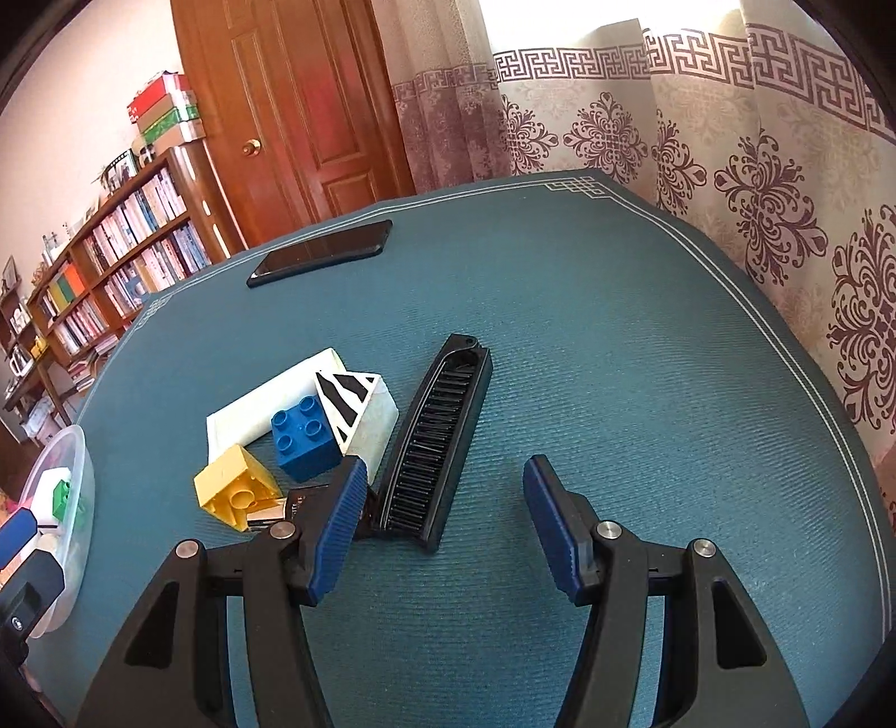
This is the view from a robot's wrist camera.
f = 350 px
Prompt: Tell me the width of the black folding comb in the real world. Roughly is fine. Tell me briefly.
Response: Edge to edge, the black folding comb spans 3 centimeters.

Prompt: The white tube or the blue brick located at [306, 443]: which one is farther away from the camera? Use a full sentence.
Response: In this photo, of the white tube and the blue brick located at [306, 443], the more distant one is the white tube.

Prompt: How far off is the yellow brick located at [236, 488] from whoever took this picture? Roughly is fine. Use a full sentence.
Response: The yellow brick located at [236, 488] appears at a camera distance of 13 centimeters.

